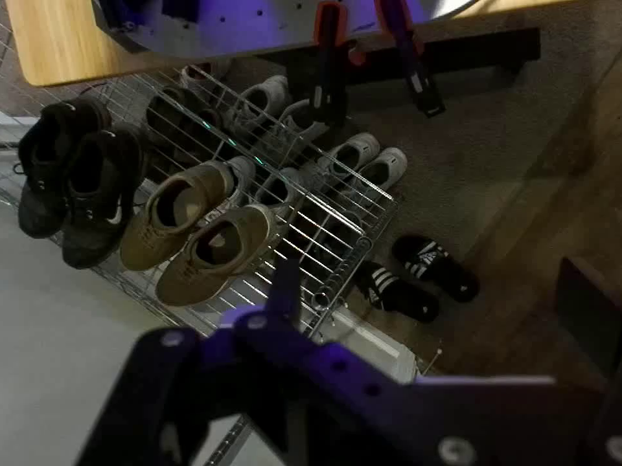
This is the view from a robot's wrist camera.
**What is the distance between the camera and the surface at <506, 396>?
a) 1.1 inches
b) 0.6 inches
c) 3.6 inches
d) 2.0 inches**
c) 3.6 inches

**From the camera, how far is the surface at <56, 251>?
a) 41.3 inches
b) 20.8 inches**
a) 41.3 inches

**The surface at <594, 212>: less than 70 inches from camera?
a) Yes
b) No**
a) Yes

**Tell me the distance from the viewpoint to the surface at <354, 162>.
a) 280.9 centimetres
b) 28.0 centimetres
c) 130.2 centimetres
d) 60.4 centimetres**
c) 130.2 centimetres

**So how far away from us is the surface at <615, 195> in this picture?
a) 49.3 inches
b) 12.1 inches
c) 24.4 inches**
a) 49.3 inches

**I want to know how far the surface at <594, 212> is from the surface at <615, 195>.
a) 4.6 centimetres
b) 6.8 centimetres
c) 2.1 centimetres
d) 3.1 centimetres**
b) 6.8 centimetres

